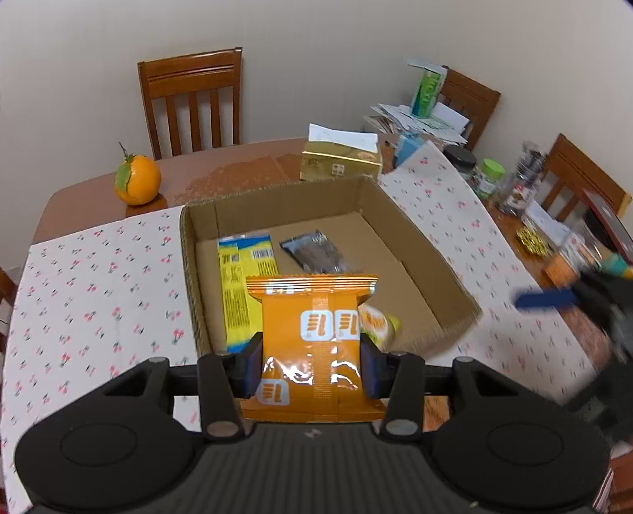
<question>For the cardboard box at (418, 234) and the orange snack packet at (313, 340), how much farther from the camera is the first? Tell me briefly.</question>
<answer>Approximately 195 mm.</answer>
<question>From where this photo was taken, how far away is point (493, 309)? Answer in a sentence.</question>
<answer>I'd say 359 mm.</answer>
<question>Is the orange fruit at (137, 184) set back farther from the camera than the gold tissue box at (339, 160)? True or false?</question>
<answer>False</answer>
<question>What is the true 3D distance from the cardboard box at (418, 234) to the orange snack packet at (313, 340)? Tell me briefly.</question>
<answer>Around 237 mm, point to point.</answer>
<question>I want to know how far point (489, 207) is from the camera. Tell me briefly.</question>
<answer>Somewhere near 542 mm.</answer>
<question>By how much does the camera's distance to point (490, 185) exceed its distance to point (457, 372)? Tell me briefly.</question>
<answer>Around 445 mm, I think.</answer>
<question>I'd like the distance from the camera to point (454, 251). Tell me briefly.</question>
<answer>430 mm.</answer>
